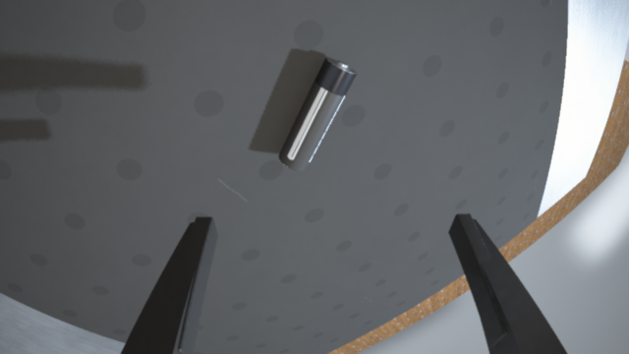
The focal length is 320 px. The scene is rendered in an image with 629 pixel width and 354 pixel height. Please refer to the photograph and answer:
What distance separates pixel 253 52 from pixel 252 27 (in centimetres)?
1.0

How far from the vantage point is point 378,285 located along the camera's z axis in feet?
0.983

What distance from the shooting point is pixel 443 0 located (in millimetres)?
125

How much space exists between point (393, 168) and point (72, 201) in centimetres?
17.8

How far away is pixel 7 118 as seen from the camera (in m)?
0.088

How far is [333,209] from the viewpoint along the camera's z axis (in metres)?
0.195

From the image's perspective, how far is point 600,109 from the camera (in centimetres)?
25.6

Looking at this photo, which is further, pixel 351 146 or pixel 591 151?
pixel 591 151

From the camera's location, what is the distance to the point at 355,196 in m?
0.194

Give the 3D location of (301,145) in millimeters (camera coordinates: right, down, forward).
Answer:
(-6, -14, 137)

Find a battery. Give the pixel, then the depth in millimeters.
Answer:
(316, 113), 129 millimeters

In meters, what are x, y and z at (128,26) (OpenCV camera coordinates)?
(-0.065, -0.053, 0.091)

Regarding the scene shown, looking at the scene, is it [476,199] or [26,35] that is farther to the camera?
[476,199]

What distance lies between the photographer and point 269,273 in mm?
219

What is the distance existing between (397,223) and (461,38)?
139 mm

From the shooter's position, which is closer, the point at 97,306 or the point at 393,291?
the point at 97,306

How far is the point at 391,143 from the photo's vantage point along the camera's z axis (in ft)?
0.573
